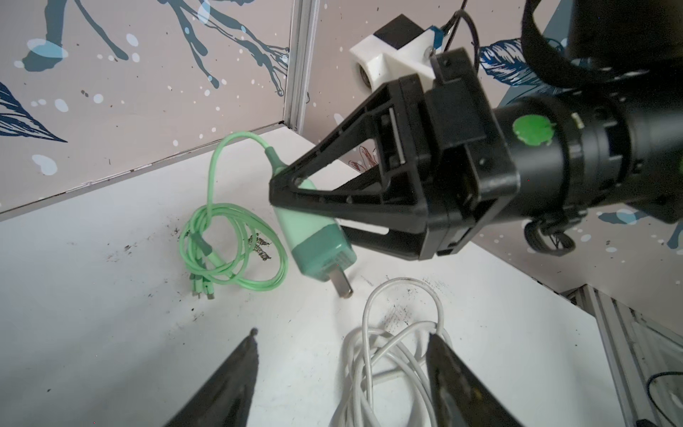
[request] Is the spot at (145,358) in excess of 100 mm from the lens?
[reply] Yep
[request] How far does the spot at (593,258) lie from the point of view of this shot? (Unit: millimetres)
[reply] 430 mm
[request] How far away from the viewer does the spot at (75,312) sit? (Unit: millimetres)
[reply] 230 mm
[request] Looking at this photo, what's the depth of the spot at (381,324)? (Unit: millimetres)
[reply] 300 mm
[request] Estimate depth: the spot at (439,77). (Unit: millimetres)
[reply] 99 mm
